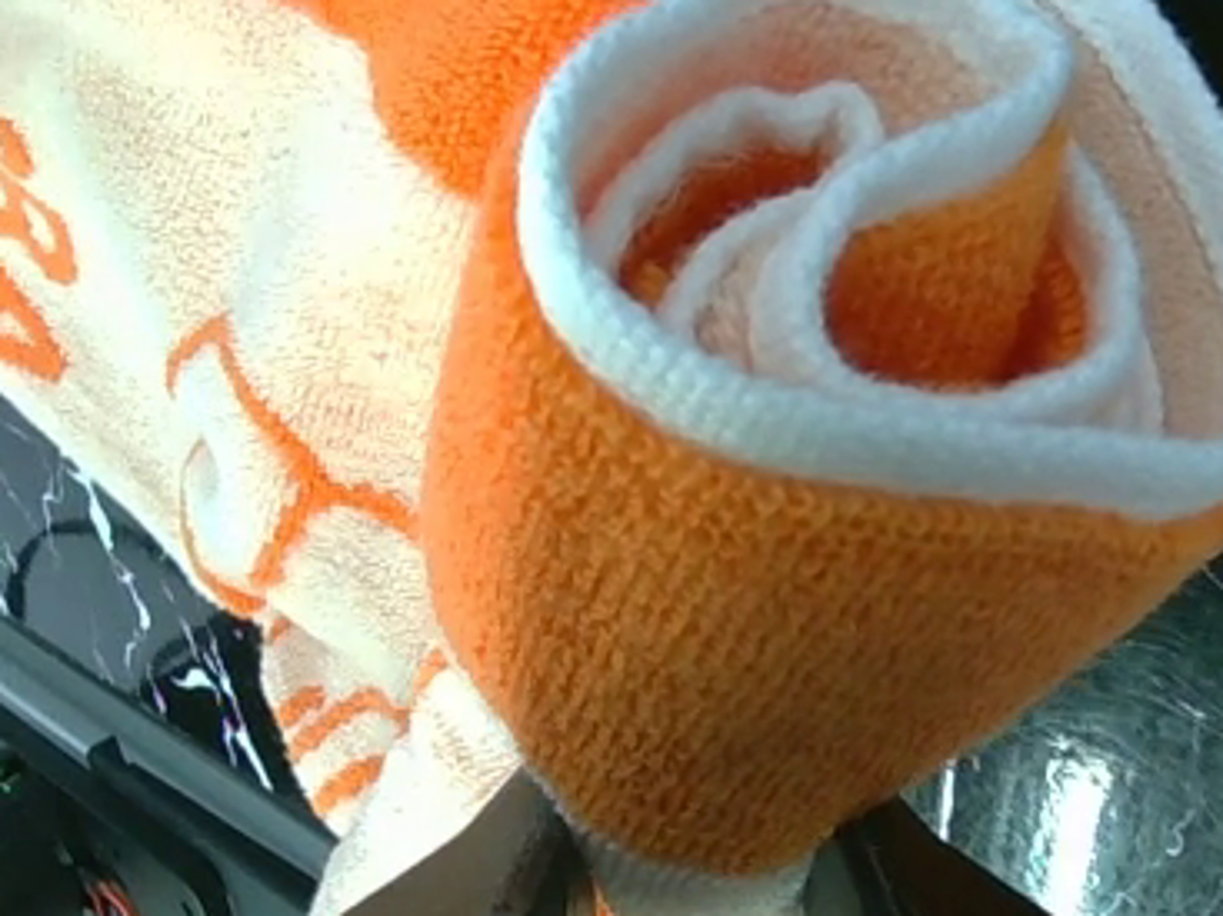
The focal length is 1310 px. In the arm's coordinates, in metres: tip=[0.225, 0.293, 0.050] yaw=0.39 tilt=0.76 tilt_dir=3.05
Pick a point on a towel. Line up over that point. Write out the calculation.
Towel: pixel (638, 254)
Going straight down, the gripper lands at: (889, 613)
Gap right in the image ~ 0.008 m (measured in the arm's xy plane; from this camera angle, the point appears left of the landing spot)
Gap up in the image ~ 0.063 m
Image right, in the arm's axes = (cos(yaw), sin(yaw)) = (cos(0.39), sin(0.39)) = (0.925, 0.380)
Image up, in the arm's axes = (-sin(yaw), cos(yaw)) = (-0.380, 0.925)
Move = gap right * image right + gap up * image up = 0.008 * (0.925, 0.380) + 0.063 * (-0.380, 0.925) = (-0.017, 0.061) m
Goal = tip + move = (0.225, 0.293) + (-0.017, 0.061) = (0.208, 0.354) m
Distance to move = sqrt((-0.017)**2 + 0.061**2) = 0.063 m
Lined up before moving (within 0.02 m)? 0.063 >= 0.02, so no
